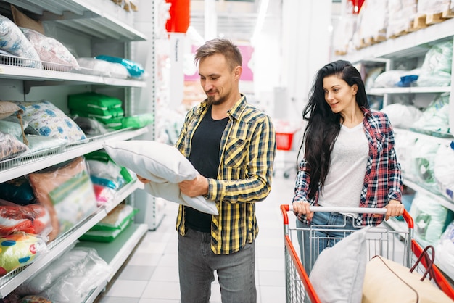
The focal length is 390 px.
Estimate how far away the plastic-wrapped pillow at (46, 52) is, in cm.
222.7
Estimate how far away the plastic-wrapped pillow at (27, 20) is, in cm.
236.9
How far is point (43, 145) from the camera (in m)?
2.16
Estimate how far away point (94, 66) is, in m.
2.89
